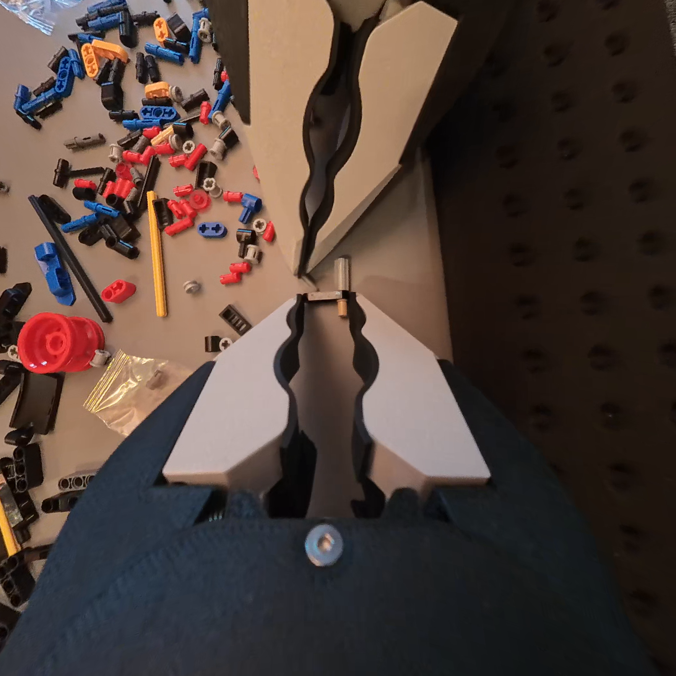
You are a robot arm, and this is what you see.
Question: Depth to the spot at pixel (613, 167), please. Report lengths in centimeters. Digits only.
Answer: 12.6

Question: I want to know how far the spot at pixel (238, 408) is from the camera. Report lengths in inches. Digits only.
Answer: 3.0

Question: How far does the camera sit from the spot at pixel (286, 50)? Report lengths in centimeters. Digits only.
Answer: 9.1

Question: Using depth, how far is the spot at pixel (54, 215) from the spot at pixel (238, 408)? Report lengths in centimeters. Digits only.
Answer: 19.1

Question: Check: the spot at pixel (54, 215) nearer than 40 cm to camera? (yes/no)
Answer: Yes

